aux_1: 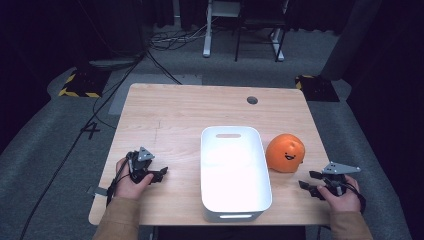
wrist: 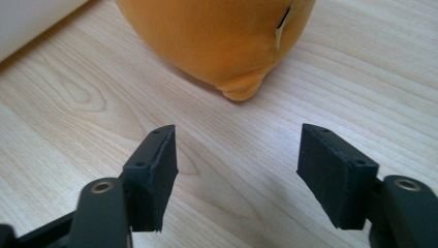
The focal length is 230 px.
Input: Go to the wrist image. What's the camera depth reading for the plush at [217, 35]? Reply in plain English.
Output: Its depth is about 9.9 cm.
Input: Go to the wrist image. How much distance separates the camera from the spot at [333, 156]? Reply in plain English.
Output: The camera is 7.4 cm from the spot at [333, 156].
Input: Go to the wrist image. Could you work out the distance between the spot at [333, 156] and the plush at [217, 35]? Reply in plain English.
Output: Around 6.8 cm.
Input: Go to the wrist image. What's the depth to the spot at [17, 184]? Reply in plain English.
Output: The camera is 12.8 cm from the spot at [17, 184].
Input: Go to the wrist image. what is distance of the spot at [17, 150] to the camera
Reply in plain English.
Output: The spot at [17, 150] sits about 13.8 cm away.
